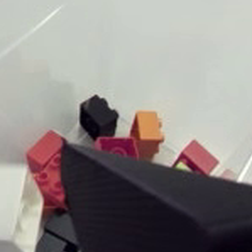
Which would the camera see as farther away: the spot at pixel (139,110) or the spot at pixel (239,102)?
the spot at pixel (139,110)
Give me the depth of the spot at pixel (82,10).
279mm
Between the spot at pixel (61,234) and the spot at pixel (107,50), which is nearer the lens?
the spot at pixel (61,234)
How far off is the spot at pixel (134,181) from whoever took this picture?
73mm
